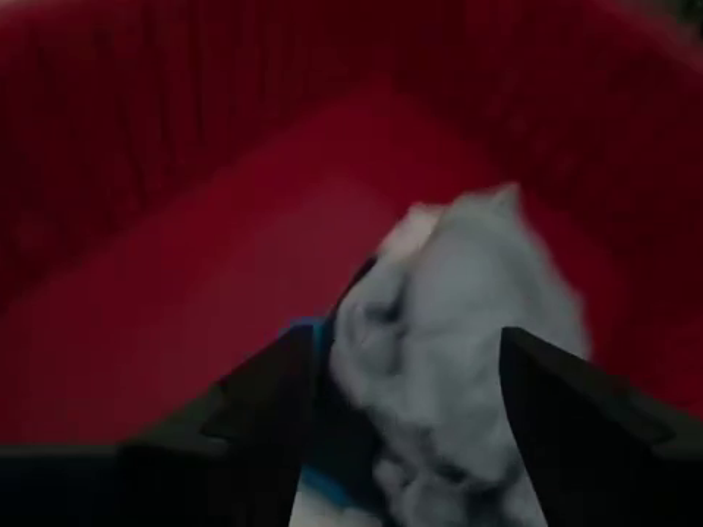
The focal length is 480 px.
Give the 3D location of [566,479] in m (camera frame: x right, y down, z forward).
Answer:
(0.036, 0.036, 0.077)

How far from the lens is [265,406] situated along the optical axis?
69mm

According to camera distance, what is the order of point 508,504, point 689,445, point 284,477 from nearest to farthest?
point 689,445
point 284,477
point 508,504

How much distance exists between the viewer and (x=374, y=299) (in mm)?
231

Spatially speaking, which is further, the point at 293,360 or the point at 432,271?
the point at 432,271

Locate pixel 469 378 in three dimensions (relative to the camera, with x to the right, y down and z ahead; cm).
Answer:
(5.1, 5.0, 20.3)

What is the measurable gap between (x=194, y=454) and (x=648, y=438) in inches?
2.17

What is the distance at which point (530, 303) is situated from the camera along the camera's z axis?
23.5 centimetres

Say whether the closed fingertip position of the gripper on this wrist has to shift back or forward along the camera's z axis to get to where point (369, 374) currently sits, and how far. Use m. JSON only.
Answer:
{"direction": "forward", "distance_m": 0.111}

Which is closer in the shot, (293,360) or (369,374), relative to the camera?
(293,360)

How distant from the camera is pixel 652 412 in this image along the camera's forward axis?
0.064 meters

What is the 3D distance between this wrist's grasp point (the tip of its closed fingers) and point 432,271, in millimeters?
120

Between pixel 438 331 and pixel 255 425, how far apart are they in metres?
0.157

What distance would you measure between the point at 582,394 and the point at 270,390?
0.159 feet

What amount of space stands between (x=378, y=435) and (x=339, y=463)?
0.023 meters

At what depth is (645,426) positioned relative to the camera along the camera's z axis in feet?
0.198

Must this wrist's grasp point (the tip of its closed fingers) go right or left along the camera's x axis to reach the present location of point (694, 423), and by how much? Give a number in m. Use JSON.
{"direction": "right", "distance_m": 0.031}

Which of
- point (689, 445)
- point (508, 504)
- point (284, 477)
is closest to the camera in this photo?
point (689, 445)

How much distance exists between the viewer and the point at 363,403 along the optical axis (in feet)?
0.707

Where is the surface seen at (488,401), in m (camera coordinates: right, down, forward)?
(0.059, 0.060, 0.201)

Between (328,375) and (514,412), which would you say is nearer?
(514,412)

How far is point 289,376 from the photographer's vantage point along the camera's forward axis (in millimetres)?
80

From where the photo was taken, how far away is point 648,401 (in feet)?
0.223

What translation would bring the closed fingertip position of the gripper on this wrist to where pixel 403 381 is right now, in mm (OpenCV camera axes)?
(8, 33, 103)

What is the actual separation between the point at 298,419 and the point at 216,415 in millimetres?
23

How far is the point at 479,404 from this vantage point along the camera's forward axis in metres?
0.201

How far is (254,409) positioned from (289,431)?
0.61 inches
